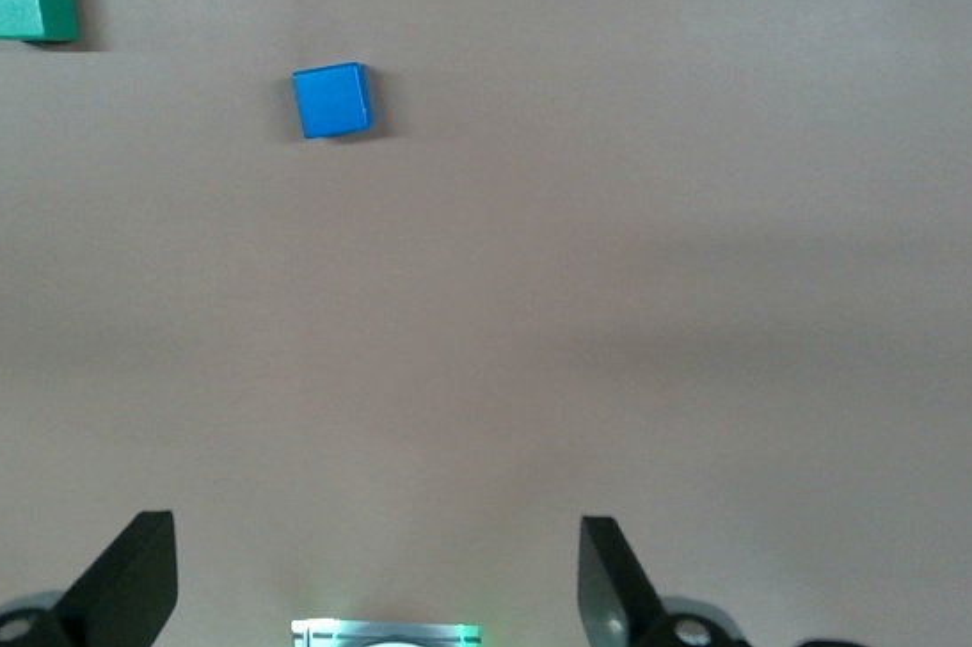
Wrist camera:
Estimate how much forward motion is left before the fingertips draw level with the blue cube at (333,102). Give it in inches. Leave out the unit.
14.7
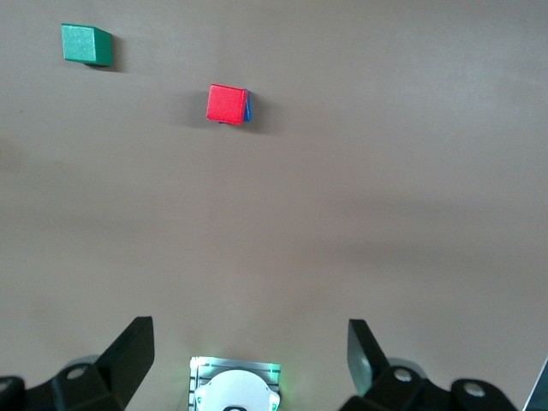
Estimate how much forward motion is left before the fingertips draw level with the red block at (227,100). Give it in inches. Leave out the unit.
12.9
